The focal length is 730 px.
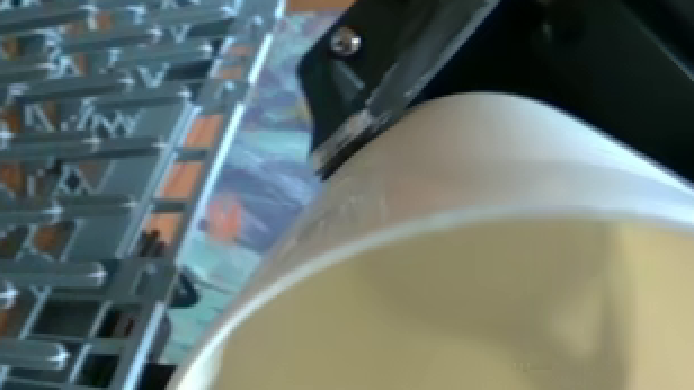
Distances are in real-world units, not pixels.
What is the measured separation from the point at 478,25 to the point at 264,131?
0.72m

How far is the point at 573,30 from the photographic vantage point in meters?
0.17

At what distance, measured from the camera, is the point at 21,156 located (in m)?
0.42

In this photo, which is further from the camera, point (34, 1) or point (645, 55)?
point (34, 1)

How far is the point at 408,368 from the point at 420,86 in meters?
0.06

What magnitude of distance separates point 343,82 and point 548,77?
0.152 feet

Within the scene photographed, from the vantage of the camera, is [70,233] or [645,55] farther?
[70,233]

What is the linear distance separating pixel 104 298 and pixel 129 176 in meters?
0.08

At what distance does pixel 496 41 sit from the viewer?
0.17m

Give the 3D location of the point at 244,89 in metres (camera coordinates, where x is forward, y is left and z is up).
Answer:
(0.533, 0.076, 0.078)

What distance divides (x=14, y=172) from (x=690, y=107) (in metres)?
0.39

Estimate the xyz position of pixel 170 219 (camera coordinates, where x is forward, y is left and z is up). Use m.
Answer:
(0.486, 0.120, -0.017)

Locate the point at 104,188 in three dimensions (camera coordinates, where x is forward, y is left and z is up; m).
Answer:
(0.465, 0.159, 0.004)

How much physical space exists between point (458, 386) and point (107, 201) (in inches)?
12.73

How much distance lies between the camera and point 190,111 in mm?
500

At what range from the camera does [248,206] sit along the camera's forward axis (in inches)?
34.62

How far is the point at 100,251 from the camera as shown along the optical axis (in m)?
0.45

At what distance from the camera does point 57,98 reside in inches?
17.75

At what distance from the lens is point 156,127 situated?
507mm

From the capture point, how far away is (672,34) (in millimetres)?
171
